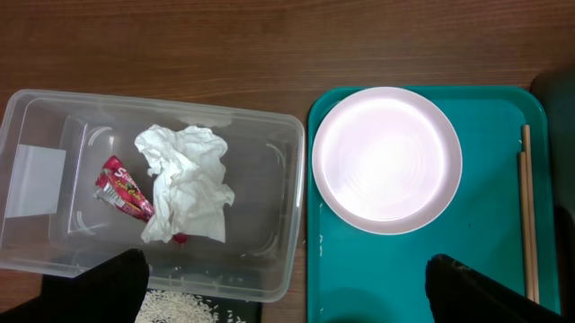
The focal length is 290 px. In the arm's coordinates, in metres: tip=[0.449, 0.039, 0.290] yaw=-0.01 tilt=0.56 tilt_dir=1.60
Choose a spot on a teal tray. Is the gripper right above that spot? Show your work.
Teal tray: pixel (366, 273)
Going straight down, the gripper lands at: (291, 216)
Error right in the image ≈ 0.094 m
Error up in the image ≈ -0.078 m
Image right, in the arm's axes = (cos(yaw), sin(yaw)) = (cos(-0.01), sin(-0.01)) = (1.000, -0.010)
Image up, in the arm's axes = (-sin(yaw), cos(yaw)) = (0.010, 1.000)
Move = error right · image right + error up · image up = 0.094 · (1.000, -0.010) + (-0.078) · (0.010, 1.000) = (0.093, -0.079) m
New position = tip + move = (0.449, 0.039) + (0.093, -0.079) = (0.542, -0.040) m
Length of the move = √(0.093² + (-0.079)²) = 0.122 m
Lined up (within 0.02 m)? 0.122 ≥ 0.02, so no
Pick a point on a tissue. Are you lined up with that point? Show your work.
Tissue: pixel (182, 152)
Going straight down, the gripper lands at: (291, 216)
Error right in the image ≈ -0.132 m
Error up in the image ≈ 0.070 m
Image right, in the arm's axes = (cos(yaw), sin(yaw)) = (cos(-0.01), sin(-0.01)) = (1.000, -0.010)
Image up, in the arm's axes = (-sin(yaw), cos(yaw)) = (0.010, 1.000)
Move = error right · image right + error up · image up = -0.132 · (1.000, -0.010) + 0.070 · (0.010, 1.000) = (-0.131, 0.071) m
New position = tip + move = (0.449, 0.039) + (-0.131, 0.071) = (0.318, 0.110) m
Length of the move = √((-0.131)² + 0.071²) = 0.149 m
Lined up (within 0.02 m)? 0.149 ≥ 0.02, so no
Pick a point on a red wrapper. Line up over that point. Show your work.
Red wrapper: pixel (119, 192)
Going straight down, the gripper lands at: (291, 216)
Error right in the image ≈ -0.211 m
Error up in the image ≈ 0.022 m
Image right, in the arm's axes = (cos(yaw), sin(yaw)) = (cos(-0.01), sin(-0.01)) = (1.000, -0.010)
Image up, in the arm's axes = (-sin(yaw), cos(yaw)) = (0.010, 1.000)
Move = error right · image right + error up · image up = -0.211 · (1.000, -0.010) + 0.022 · (0.010, 1.000) = (-0.211, 0.024) m
New position = tip + move = (0.449, 0.039) + (-0.211, 0.024) = (0.238, 0.063) m
Length of the move = √((-0.211)² + 0.024²) = 0.212 m
Lined up already (within 0.02 m)? 0.212 ≥ 0.02, so no
